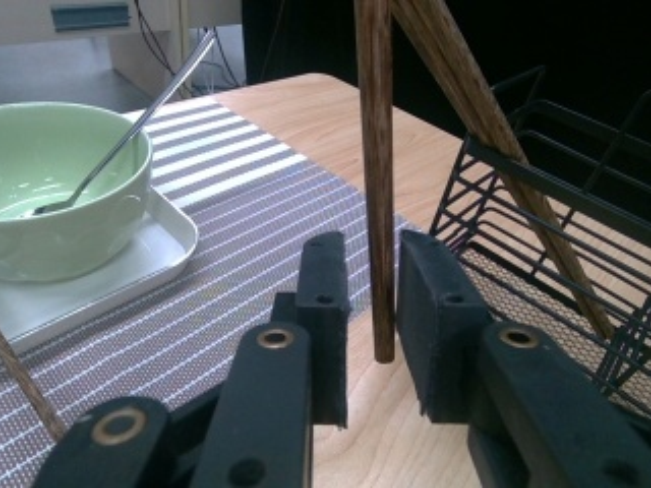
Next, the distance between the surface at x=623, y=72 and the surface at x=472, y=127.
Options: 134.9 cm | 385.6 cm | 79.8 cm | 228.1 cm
79.8 cm

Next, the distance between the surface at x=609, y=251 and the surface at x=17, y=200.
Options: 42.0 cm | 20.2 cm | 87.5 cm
42.0 cm

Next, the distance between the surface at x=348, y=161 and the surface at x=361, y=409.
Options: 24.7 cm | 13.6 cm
24.7 cm

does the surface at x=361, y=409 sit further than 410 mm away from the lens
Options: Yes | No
No

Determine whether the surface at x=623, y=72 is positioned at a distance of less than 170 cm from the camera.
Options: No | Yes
Yes

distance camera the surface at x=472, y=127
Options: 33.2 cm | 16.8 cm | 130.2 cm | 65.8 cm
16.8 cm

